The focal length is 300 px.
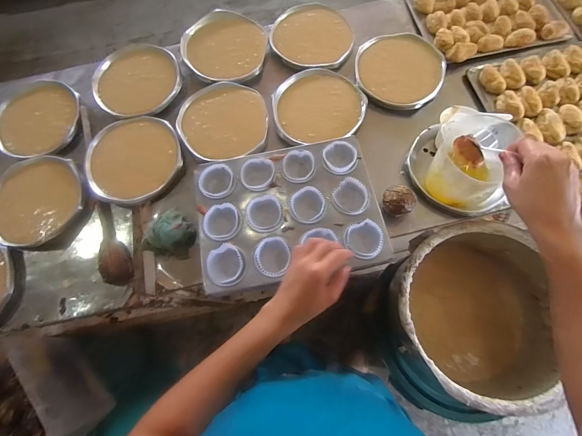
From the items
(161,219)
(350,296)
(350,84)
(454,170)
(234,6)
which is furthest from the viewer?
(234,6)

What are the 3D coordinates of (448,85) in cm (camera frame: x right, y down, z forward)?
(37.0, -31.2, 70.5)

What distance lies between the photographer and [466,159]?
49.7 cm

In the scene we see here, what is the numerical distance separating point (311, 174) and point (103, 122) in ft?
1.639

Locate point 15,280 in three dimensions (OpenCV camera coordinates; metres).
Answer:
(-0.564, 0.128, 0.612)

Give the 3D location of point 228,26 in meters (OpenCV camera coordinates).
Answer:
(-0.151, -0.461, 0.720)

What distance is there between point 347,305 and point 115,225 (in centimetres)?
105.5

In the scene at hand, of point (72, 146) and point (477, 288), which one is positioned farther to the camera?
point (477, 288)

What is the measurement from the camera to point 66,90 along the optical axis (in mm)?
707

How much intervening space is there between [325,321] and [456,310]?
2.349 feet

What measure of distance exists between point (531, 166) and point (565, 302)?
6.27 inches

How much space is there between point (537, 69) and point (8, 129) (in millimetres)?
1204

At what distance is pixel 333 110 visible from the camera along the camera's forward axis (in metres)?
0.664

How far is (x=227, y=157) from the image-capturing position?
0.638 m

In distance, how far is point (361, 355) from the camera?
4.230 ft

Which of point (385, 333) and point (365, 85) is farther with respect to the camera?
point (385, 333)

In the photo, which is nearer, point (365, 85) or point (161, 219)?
point (161, 219)

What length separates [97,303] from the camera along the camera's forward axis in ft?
1.888

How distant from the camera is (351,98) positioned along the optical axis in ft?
2.182

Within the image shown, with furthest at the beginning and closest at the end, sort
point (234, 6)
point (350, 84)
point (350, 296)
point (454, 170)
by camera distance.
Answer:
point (234, 6) > point (350, 296) > point (350, 84) > point (454, 170)

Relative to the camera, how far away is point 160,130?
646 millimetres

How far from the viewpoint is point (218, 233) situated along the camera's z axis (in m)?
0.562

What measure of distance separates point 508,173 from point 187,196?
556mm
